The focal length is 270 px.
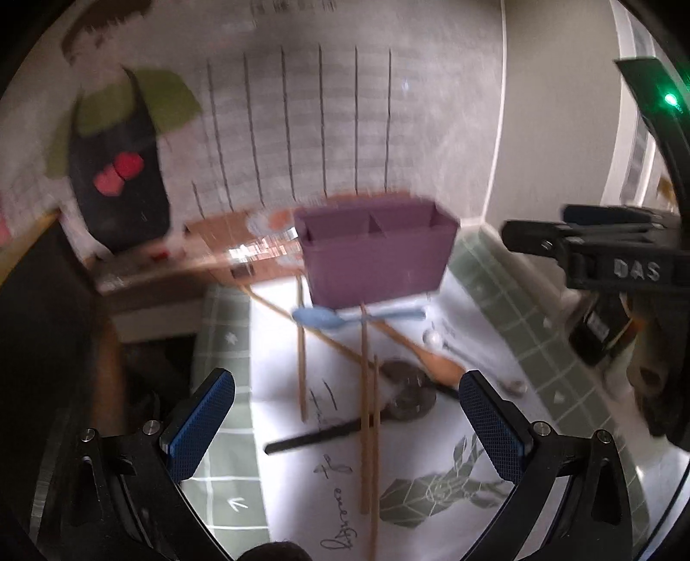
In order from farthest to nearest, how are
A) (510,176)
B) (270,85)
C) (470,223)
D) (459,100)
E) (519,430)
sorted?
(470,223) > (510,176) > (459,100) > (270,85) > (519,430)

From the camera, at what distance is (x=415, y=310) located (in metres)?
0.33

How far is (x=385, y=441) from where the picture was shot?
0.21 m

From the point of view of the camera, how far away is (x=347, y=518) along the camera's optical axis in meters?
0.16

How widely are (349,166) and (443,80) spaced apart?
0.17 meters

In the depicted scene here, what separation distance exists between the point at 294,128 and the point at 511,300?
1.155ft

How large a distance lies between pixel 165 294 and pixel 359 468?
35.6cm

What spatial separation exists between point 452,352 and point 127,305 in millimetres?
489

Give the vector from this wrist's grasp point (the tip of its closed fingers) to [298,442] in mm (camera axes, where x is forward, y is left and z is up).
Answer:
(80, 42, -101)

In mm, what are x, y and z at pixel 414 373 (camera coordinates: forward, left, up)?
(262, -72, -86)

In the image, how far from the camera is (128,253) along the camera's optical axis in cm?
28.8

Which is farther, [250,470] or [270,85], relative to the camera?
[270,85]

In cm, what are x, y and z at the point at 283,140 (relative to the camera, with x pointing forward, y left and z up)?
(26.1, 7.1, 17.2)

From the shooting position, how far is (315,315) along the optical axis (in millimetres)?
311

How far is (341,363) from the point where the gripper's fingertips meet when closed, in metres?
0.15

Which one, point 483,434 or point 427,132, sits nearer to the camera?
point 483,434

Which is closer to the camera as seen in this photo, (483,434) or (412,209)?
(483,434)

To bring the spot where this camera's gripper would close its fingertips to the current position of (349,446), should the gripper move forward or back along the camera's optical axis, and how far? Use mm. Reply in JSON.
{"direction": "forward", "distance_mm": 79}

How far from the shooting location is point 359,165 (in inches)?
11.95

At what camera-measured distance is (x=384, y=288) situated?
1.069 ft

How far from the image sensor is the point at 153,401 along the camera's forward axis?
21.9cm

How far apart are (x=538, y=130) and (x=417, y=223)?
0.23 meters

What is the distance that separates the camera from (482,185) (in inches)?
14.03

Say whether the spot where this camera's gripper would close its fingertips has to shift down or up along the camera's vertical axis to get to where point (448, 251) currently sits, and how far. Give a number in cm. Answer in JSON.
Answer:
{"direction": "up", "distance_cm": 8.5}

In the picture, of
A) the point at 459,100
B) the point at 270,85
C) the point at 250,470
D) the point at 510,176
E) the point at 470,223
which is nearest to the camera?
the point at 250,470

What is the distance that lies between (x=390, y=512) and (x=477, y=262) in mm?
347

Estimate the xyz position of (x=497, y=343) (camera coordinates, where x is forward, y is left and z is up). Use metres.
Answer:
(0.286, -0.189, -0.063)
